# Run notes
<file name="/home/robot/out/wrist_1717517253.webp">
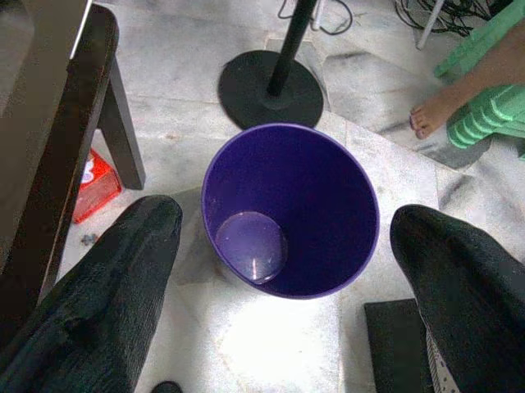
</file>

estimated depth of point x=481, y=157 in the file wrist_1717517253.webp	104 centimeters
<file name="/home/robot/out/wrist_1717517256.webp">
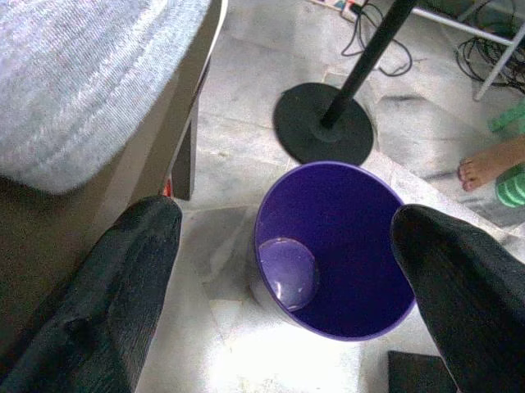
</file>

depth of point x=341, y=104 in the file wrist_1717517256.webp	82 centimeters
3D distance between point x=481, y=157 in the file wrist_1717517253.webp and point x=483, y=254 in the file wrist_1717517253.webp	117 centimeters
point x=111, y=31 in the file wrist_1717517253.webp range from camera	36 centimeters
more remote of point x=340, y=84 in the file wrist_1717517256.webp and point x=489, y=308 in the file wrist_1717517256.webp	point x=340, y=84 in the file wrist_1717517256.webp
